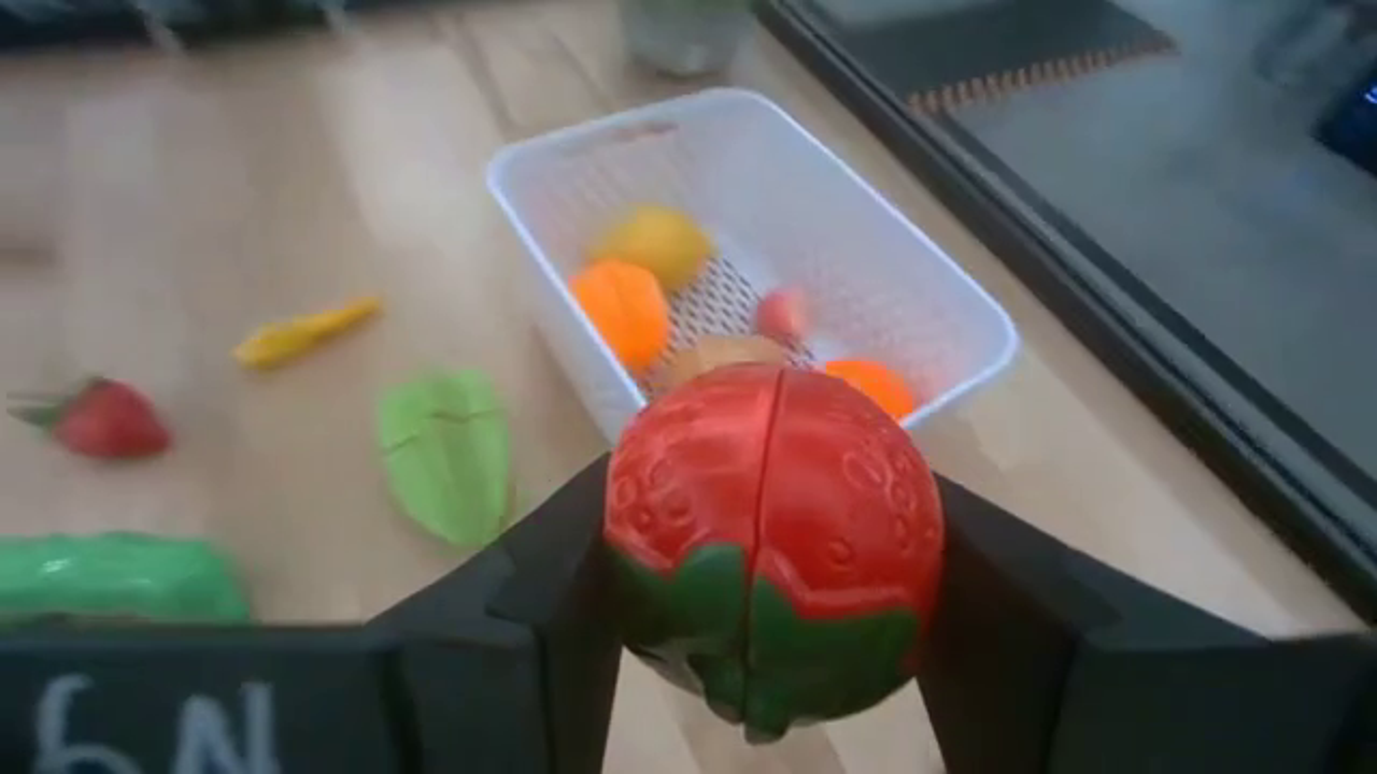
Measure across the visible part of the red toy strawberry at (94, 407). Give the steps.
Actual span ≈ 3.1 cm
Edge pixels: (84, 455), (100, 379)
Apparent span = sqrt((100 - 84)^2 + (455 - 379)^2) = 78 px
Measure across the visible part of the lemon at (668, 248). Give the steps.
Actual span ≈ 4.7 cm
Edge pixels: (616, 228), (704, 263)
Apparent span = sqrt((704 - 616)^2 + (263 - 228)^2) = 95 px
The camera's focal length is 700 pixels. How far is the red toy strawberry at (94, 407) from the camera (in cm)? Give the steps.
Distance = focal length * actual span / apparent span = 700 * 3.1 / 78 = 27.8 cm
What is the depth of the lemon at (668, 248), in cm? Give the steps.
Distance = focal length * actual span / apparent span = 700 * 4.7 / 95 = 34.6 cm
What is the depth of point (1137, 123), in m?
2.195
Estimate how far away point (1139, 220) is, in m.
1.902
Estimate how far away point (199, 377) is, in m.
0.319
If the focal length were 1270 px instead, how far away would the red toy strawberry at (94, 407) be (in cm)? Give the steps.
Distance = focal length * actual span / apparent span = 1270 * 3.1 / 78 = 50.5 cm
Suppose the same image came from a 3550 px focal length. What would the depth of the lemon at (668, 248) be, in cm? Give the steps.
Distance = focal length * actual span / apparent span = 3550 * 4.7 / 95 = 175.6 cm
